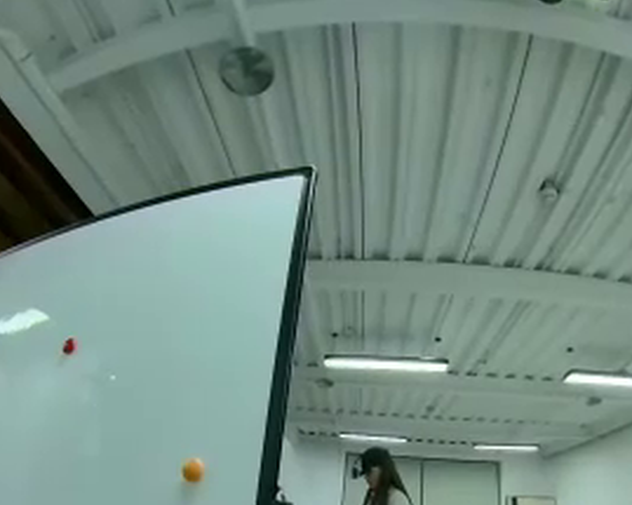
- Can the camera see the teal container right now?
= No
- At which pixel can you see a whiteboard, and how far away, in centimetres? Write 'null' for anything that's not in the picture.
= (109, 433), 41.4 cm
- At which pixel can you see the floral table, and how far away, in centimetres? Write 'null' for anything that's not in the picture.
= null
